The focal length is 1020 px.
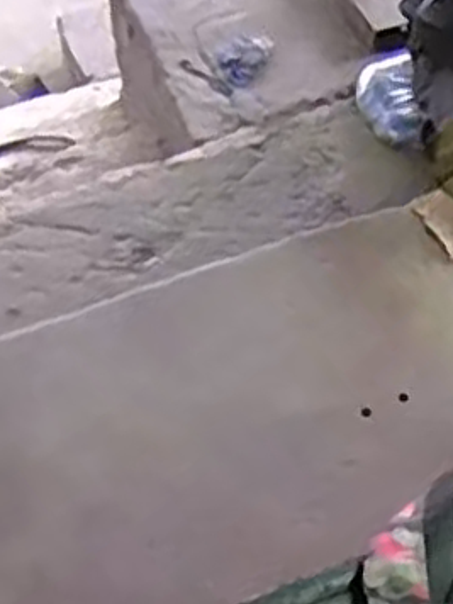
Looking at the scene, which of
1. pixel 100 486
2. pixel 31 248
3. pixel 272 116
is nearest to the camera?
pixel 100 486

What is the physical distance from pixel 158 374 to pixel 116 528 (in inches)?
10.04

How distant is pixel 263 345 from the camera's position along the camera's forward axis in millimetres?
1675

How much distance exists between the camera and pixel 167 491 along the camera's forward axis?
165.5cm

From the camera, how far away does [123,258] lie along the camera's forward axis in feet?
7.072

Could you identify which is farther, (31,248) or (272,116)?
(272,116)

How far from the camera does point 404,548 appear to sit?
0.589 m

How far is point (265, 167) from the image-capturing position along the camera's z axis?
233.7 centimetres

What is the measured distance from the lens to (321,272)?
5.592ft

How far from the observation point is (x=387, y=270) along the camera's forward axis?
174.4 cm

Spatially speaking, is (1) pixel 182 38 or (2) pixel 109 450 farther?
(1) pixel 182 38

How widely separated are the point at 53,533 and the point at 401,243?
764 mm

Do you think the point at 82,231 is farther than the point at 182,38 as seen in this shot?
No

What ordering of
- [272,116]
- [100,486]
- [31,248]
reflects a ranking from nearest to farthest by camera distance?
[100,486] < [31,248] < [272,116]

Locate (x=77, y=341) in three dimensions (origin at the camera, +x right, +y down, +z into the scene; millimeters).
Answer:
(-237, 66, 1682)

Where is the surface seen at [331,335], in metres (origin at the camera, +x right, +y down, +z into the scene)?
(0.174, 0.055, 1.681)

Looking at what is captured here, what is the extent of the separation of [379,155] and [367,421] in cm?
79.8

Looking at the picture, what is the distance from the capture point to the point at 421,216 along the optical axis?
1869mm

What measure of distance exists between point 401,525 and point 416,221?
1307 millimetres

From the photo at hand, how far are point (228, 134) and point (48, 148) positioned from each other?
2.376ft

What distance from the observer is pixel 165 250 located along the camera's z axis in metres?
2.181

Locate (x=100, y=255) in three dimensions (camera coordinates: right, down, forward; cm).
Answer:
(-25.3, -9.3, 214.6)

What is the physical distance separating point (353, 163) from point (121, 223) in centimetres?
52.0
